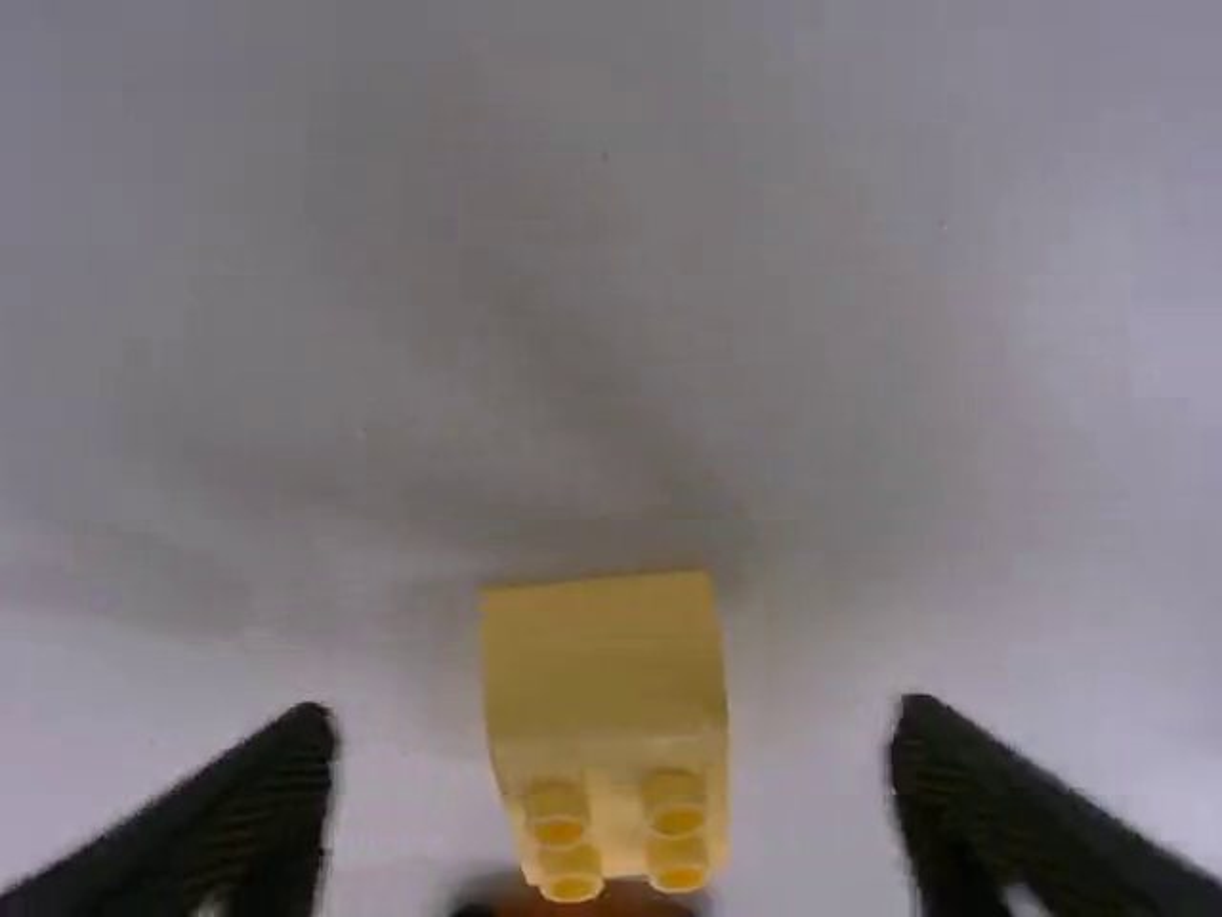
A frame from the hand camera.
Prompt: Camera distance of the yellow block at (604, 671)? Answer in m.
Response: That's 0.095 m.

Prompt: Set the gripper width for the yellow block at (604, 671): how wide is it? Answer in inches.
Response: Around 1.2 in across.

